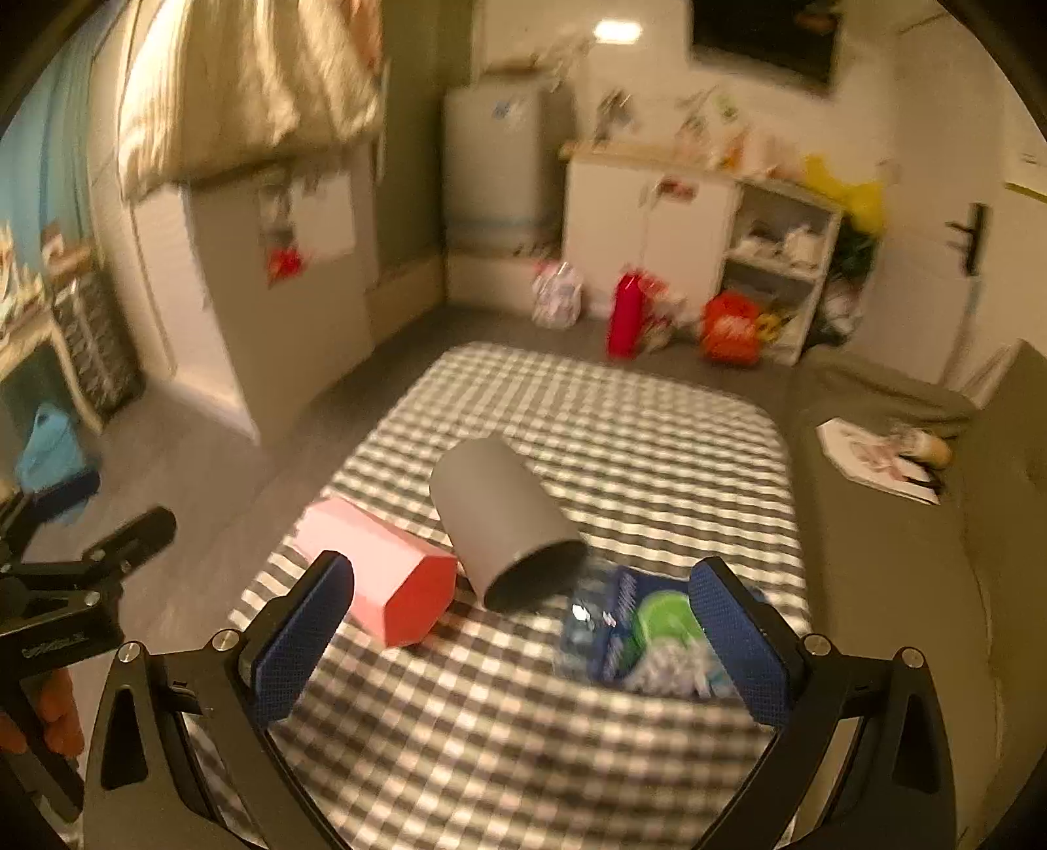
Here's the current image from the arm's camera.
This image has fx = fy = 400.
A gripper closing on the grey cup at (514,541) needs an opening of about 6.4 centimeters.
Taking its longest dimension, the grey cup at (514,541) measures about 11.7 centimeters.
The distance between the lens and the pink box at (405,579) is 19.0 centimeters.
